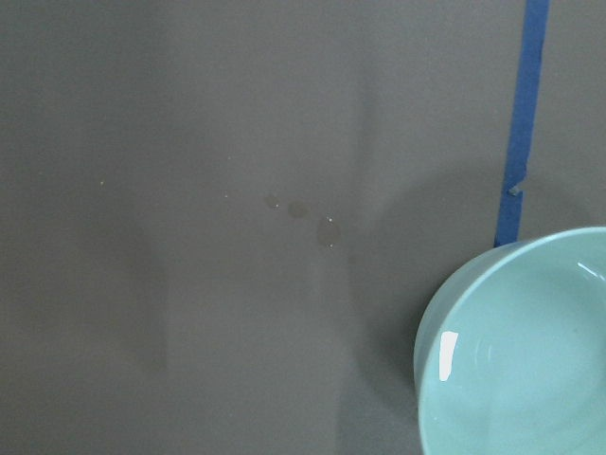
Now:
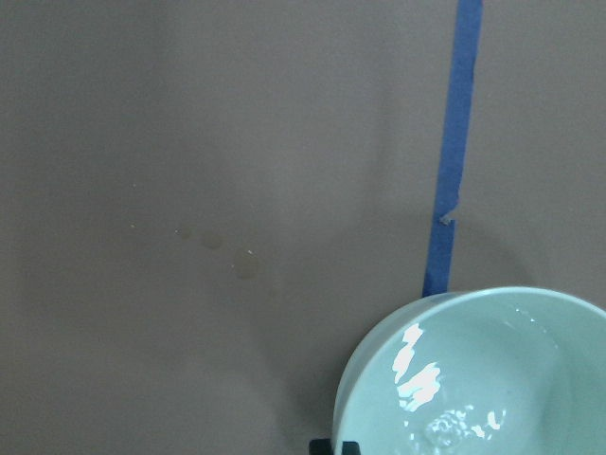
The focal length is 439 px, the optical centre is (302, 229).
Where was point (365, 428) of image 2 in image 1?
[440, 371]
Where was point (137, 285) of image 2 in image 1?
[233, 251]
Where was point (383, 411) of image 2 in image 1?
[455, 355]
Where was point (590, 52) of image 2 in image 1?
out of view
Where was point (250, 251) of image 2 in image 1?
[332, 217]
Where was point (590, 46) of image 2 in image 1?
out of view
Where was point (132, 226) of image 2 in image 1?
[227, 198]
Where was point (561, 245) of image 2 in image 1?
out of view
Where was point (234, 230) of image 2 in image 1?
[317, 198]
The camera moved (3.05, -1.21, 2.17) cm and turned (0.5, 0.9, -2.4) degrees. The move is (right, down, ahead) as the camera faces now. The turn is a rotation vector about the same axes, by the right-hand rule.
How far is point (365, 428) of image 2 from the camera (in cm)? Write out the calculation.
Same point in image 1: (440, 371)
Lens distortion: small
With the camera's turn undone = (440, 371) rotated by (-0.5, -0.9, 2.4) degrees = (427, 380)
Parallax in x = 427 - 365 = 62 px
Pixels from centre = 427 - 302 = 125 px
Depth = (focal length · move right - pixels from centre · move ahead) / parallax = (439 · 3.05 - 125 · 2.17) / 62 = (1338.95 - 271.25) / 62 = 1067.7 / 62 = 17.2 cm
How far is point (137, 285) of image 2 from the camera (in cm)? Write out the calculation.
Same point in image 1: (233, 251)
Lens distortion: small
With the camera's turn undone = (233, 251) rotated by (-0.5, -0.9, 2.4) degrees = (225, 252)
Parallax in x = 225 - 137 = 88 px
Pixels from centre = 225 - 302 = -77 px
Depth = (focal length · move right - pixels from centre · move ahead) / parallax = (439 · 3.05 - (-77) · 2.17) / 88 = (1338.95 - (-167.09)) / 88 = 1506.04 / 88 = 17.1 cm
